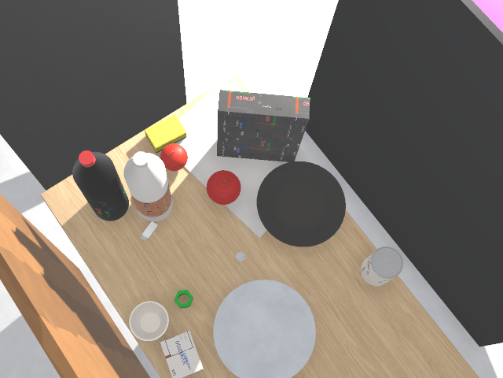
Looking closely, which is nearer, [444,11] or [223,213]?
[444,11]

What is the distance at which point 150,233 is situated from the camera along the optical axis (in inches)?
58.24

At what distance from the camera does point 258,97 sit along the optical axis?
1.327 metres

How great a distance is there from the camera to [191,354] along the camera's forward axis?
1.372 m

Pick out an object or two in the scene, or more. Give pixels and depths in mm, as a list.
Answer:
- box (181, 355): 1370 mm
- plate (264, 331): 1425 mm

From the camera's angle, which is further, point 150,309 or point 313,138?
point 313,138

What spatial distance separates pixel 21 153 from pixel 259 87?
3.314 feet

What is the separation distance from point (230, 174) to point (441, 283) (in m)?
1.090

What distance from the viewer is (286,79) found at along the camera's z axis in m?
2.526

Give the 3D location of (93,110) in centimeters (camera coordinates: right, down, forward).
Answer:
(-50.7, -25.2, 196.5)

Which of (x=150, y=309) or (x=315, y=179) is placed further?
(x=315, y=179)

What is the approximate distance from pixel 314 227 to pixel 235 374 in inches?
15.64

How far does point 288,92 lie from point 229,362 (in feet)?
4.551

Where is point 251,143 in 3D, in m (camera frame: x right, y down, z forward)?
(0.001, -0.109, 1.467)

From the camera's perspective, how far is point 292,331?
4.687ft

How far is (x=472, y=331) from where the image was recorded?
2196 millimetres

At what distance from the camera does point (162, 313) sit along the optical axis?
1.414m

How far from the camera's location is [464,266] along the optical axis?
77.35 inches
